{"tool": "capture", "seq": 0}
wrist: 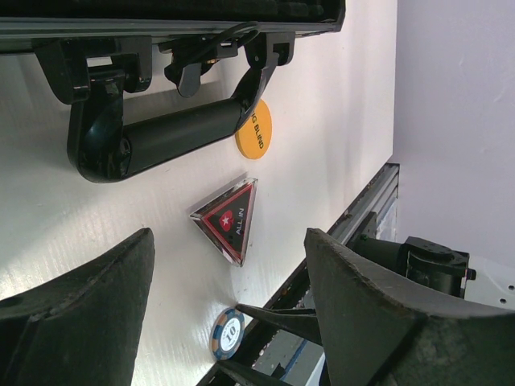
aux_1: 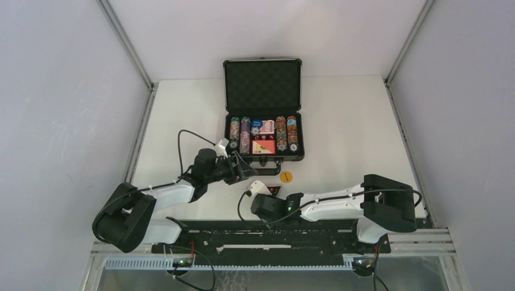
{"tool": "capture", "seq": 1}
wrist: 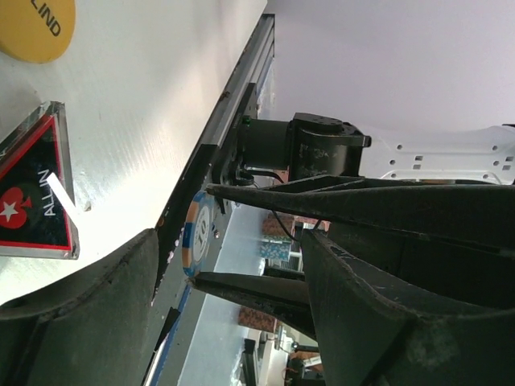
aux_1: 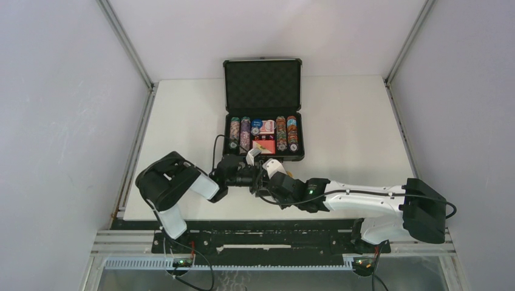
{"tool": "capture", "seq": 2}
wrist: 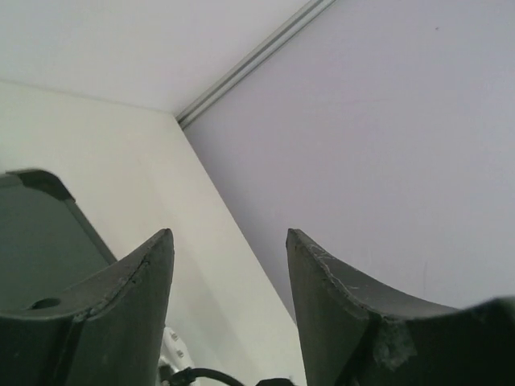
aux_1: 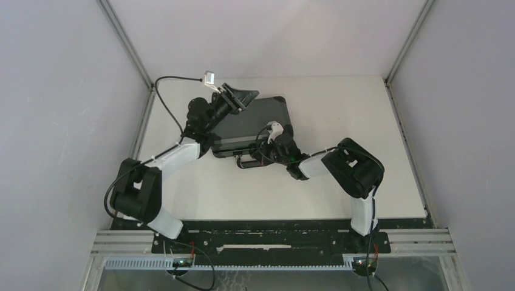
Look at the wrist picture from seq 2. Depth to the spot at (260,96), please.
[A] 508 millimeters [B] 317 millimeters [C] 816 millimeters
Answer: [C] 816 millimeters
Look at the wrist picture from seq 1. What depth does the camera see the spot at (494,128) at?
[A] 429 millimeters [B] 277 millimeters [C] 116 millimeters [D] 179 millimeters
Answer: [A] 429 millimeters
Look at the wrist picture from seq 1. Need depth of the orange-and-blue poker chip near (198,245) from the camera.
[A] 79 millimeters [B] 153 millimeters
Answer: [B] 153 millimeters
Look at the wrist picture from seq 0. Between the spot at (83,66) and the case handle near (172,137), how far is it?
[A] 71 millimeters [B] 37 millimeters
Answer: [A] 71 millimeters
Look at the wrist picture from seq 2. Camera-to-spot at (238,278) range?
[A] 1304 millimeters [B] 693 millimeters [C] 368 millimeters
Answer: [B] 693 millimeters
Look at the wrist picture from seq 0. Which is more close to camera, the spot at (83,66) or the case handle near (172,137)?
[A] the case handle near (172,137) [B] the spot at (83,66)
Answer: [B] the spot at (83,66)
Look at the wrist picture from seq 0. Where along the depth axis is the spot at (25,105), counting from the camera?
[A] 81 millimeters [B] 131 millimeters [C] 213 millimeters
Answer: [B] 131 millimeters
